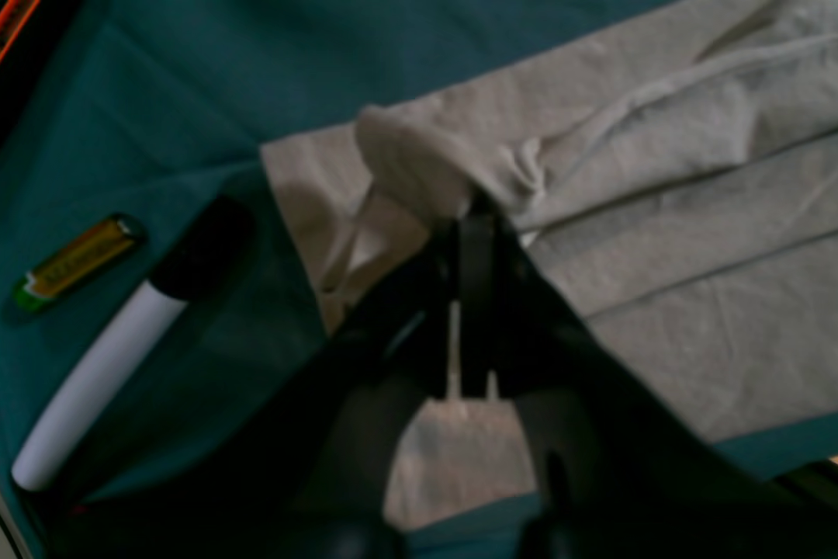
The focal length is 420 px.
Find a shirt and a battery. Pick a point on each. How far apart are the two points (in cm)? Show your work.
Shirt: pixel (745, 232), depth ≈ 17.4 cm
Battery: pixel (77, 259), depth ≈ 15.4 cm
Difference across the image ≈ 25.9 cm
Depth difference = 17.4 - 15.4 = 2.0 cm
Total distance = √(difference across the image² + depth difference²) = √(25.9² + 2.0²) = 26.0 cm
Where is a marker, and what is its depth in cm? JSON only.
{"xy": [100, 373], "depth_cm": 15.9}
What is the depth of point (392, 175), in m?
0.124
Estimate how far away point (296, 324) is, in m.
0.171
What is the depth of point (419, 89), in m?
0.165
